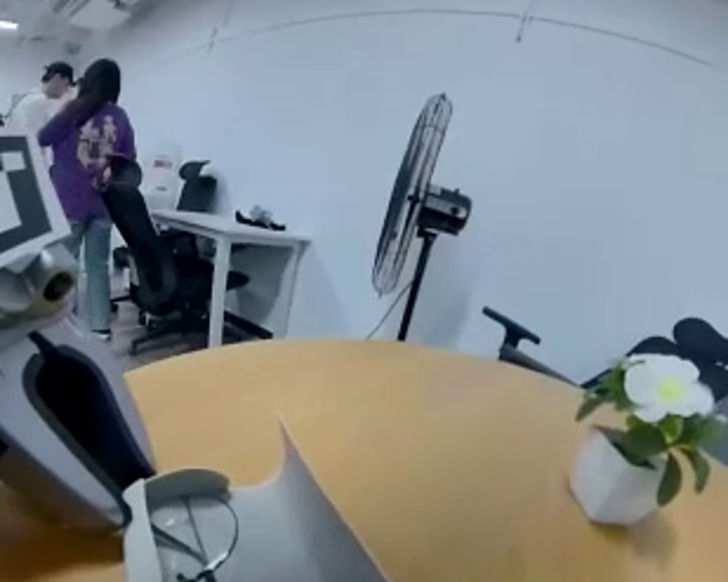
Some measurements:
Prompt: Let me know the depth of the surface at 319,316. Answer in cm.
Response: 219.0

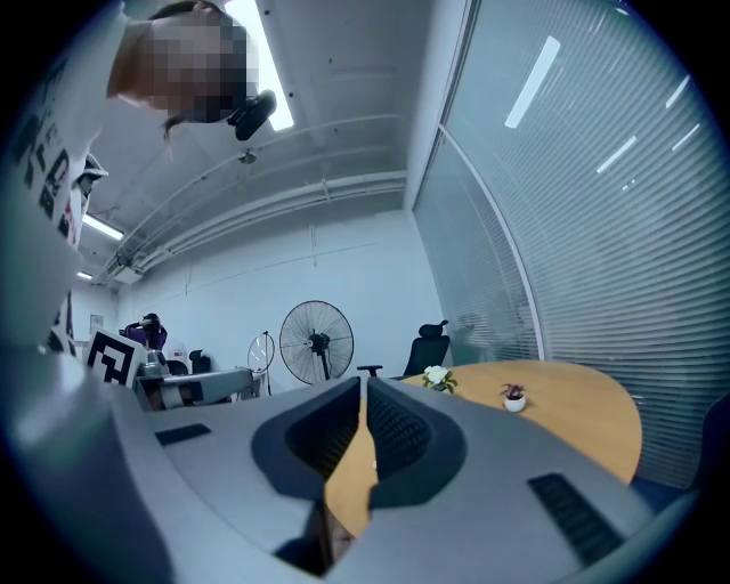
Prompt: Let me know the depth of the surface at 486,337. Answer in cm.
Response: 106.9

